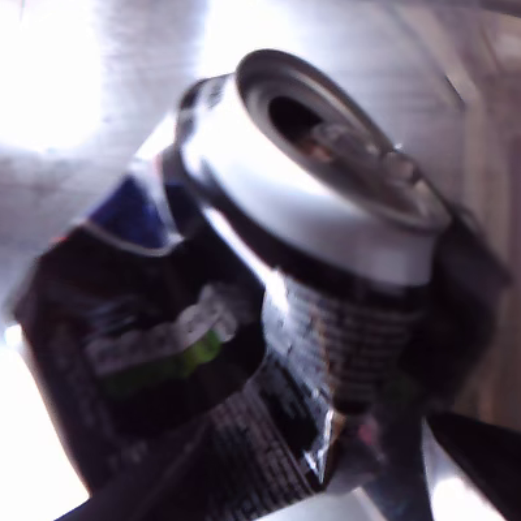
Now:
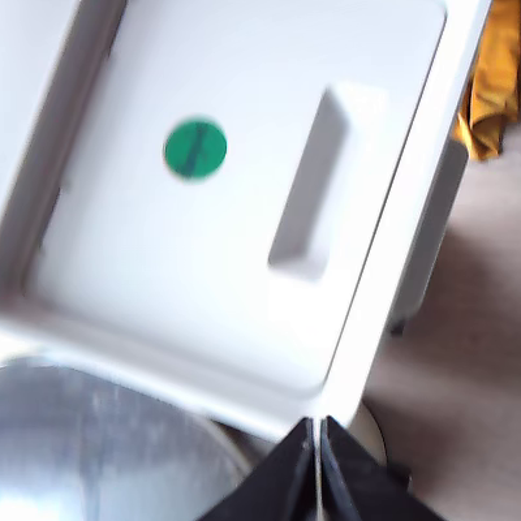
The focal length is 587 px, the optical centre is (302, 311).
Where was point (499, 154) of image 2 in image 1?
out of view
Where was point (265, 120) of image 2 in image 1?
out of view
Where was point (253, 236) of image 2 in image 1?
out of view
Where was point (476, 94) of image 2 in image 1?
out of view
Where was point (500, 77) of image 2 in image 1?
out of view
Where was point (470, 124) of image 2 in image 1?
out of view
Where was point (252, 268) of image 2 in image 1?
out of view
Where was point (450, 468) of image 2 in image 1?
out of view
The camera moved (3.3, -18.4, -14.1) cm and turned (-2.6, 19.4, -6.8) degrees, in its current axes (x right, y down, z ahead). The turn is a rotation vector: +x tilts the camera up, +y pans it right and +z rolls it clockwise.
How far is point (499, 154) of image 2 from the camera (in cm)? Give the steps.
In image 1: out of view, so can't triangulate
Depth by eye ~ 90.7 cm
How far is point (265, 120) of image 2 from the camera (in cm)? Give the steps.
In image 1: out of view, so can't triangulate
Depth by eye ~ 29.9 cm
